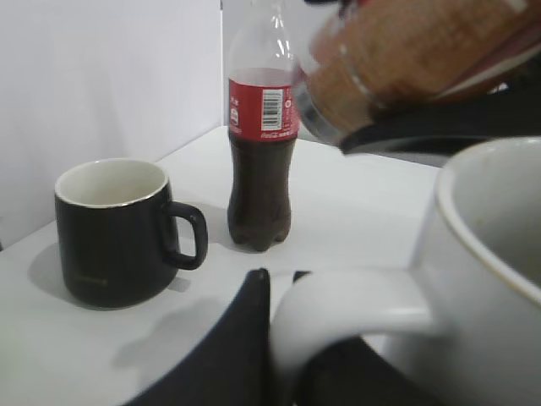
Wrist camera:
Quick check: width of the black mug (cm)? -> Approximately 10.7 centimetres
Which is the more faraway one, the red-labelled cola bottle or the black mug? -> The red-labelled cola bottle
